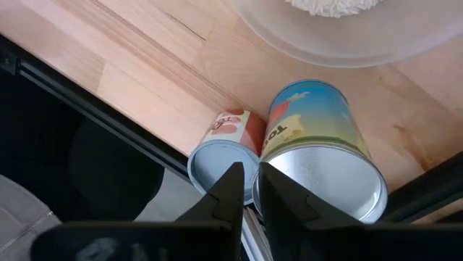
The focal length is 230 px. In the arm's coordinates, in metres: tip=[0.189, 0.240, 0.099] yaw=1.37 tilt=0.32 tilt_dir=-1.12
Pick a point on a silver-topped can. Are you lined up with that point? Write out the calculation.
Silver-topped can: at (315, 151)
Going straight down, the gripper lands at: (268, 113)
Offset right in the picture ≈ 0.027 m
Offset up in the picture ≈ 0.008 m, after correcting for the viewing angle (in raw pixels, the point is below the landing spot)
Picture right, in the arm's axes = (cos(yaw), sin(yaw)) = (cos(1.37), sin(1.37)) = (0.199, 0.980)
Picture up, in the arm's axes = (-sin(yaw), cos(yaw)) = (-0.980, 0.199)
Move = offset right * picture right + offset up * picture up = 0.027 * (0.199, 0.980) + 0.008 * (-0.980, 0.199) = (-0.002, 0.028) m
New position = tip + move = (0.189, 0.240) + (-0.002, 0.028) = (0.187, 0.268) m
Distance to move = sqrt((-0.002)^2 + 0.028^2) = 0.028 m
Lined up (within 0.02 m)? 0.028 >= 0.02, so no
